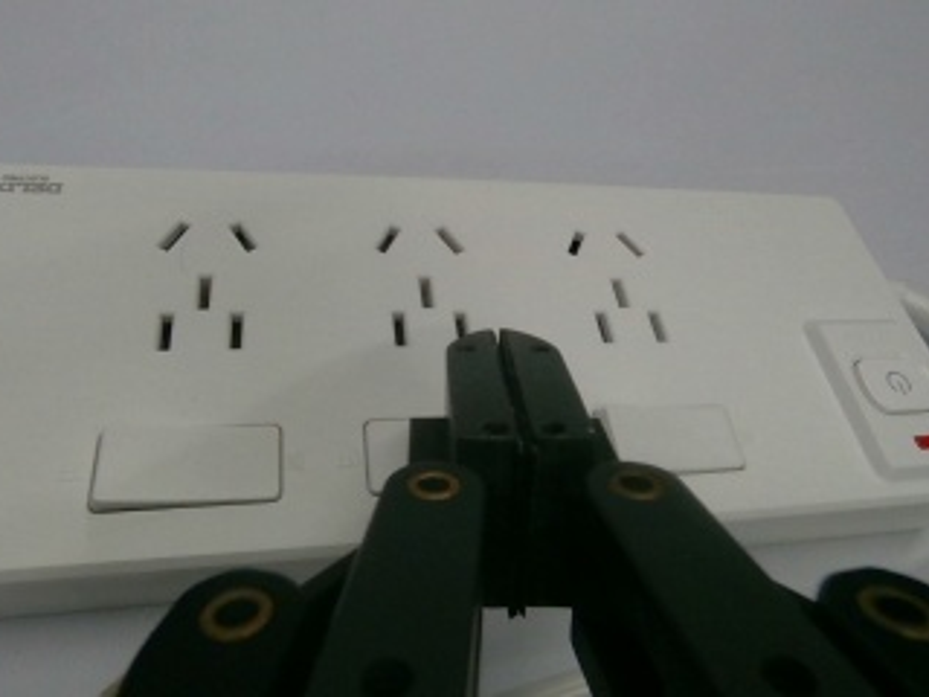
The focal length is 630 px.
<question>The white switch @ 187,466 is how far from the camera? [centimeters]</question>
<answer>10.2cm</answer>
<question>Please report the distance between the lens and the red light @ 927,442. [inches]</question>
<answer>5.0in</answer>
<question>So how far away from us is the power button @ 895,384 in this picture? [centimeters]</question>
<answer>13.5cm</answer>
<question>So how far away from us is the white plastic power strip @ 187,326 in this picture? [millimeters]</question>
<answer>117mm</answer>
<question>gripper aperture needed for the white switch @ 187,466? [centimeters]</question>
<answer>1.3cm</answer>
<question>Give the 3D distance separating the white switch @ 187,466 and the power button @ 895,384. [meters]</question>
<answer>0.144m</answer>
